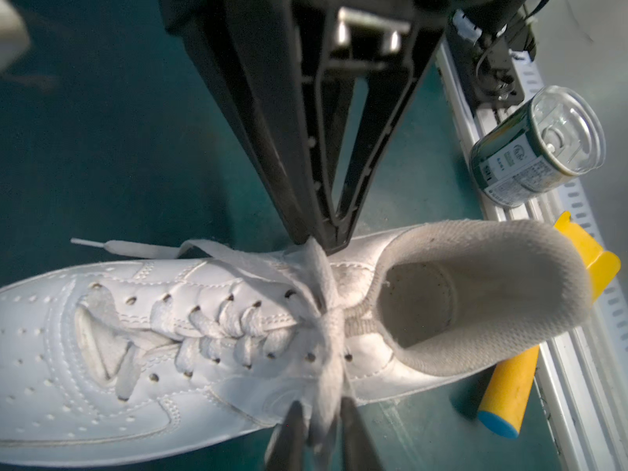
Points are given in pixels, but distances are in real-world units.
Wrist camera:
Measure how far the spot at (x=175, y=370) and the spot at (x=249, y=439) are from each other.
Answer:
0.090 meters
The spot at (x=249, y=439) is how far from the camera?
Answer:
0.155 meters
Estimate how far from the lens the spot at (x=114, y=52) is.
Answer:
0.205 meters
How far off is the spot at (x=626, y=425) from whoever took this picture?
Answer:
0.224 meters
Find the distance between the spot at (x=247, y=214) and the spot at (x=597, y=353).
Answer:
0.343 meters
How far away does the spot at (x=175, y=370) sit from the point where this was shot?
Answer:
0.099 meters
